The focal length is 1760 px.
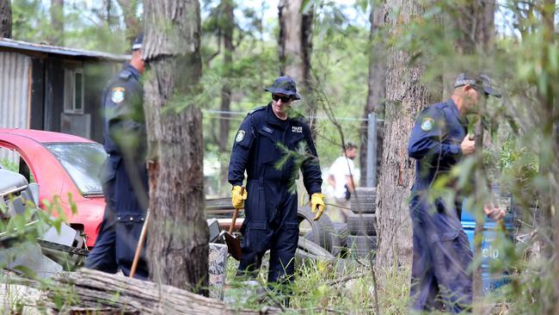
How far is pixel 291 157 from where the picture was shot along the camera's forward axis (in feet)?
48.5

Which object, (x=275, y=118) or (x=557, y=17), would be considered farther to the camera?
(x=275, y=118)

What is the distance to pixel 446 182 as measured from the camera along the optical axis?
8.12 meters

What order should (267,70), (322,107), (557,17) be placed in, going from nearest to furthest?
1. (557,17)
2. (322,107)
3. (267,70)

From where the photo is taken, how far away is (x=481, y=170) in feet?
27.7

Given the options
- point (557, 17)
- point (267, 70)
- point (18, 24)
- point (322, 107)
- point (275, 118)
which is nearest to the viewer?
point (557, 17)

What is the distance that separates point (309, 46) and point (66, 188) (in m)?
22.0

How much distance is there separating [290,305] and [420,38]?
4036 millimetres

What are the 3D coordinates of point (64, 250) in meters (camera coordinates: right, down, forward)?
(-1.72, 0.74, 14.05)

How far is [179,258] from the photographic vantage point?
9781 millimetres

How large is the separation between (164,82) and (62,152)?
306 inches

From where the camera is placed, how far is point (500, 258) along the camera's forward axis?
8.67 metres

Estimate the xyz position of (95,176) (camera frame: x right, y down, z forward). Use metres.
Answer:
(-1.77, 0.19, 16.89)

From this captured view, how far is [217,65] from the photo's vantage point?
9.69m

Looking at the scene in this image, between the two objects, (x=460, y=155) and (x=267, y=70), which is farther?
(x=267, y=70)

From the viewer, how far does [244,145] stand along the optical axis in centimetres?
1487

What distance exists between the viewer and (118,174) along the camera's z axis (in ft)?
38.1

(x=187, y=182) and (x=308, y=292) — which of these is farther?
(x=308, y=292)

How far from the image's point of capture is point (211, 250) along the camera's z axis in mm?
13820

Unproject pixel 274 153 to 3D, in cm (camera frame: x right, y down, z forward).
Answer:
(-4, -3, 1495)

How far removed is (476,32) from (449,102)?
9.76ft

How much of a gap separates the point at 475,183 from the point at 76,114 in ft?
90.0

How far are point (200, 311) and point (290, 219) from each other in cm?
588
